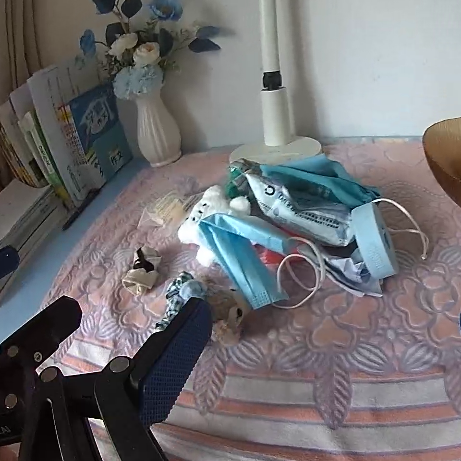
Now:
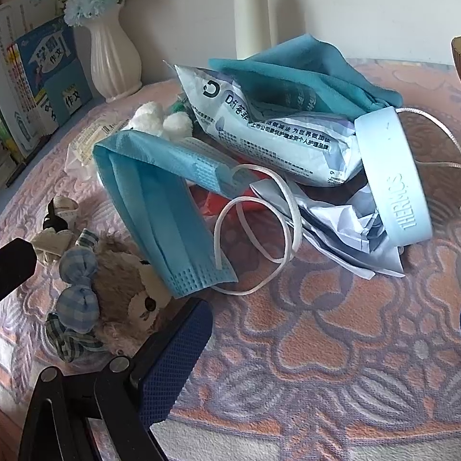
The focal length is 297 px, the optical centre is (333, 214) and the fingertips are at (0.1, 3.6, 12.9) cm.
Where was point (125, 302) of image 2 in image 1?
[226, 310]
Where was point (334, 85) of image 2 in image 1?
[340, 184]
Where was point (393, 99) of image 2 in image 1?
[377, 190]
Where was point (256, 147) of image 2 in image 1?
[298, 226]
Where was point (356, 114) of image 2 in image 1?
[353, 203]
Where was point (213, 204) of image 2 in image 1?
[270, 256]
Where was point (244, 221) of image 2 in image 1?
[289, 267]
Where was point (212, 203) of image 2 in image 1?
[268, 256]
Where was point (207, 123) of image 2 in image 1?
[267, 210]
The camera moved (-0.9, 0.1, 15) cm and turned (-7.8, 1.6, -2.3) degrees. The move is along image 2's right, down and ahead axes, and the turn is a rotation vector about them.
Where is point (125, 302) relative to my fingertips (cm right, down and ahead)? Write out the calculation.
Same point in image 1: (226, 310)
Lens distortion: too large to triangulate
Depth ≈ 10.2 cm
Right of the camera ≈ -9.1 cm
Down from the camera ≈ 3.8 cm
From the fingertips = (right, down, depth) - fingertips = (-9.1, 3.8, 10.2) - (0.1, 3.6, 12.9) = (-9.2, 0.2, -2.7) cm
Would closing now pinch that exact spot? no
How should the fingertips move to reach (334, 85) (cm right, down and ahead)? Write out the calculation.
Same point in image 1: (340, 184)
Lens distortion: too large to triangulate
Depth ≈ 16.1 cm
Right of the camera ≈ 0.0 cm
Down from the camera ≈ -7.5 cm
From the fingertips = (right, down, depth) - fingertips = (0.0, -7.5, 16.1) - (0.1, 3.6, 12.9) = (-0.1, -11.1, 3.2) cm
Would closing now pinch that exact spot? no
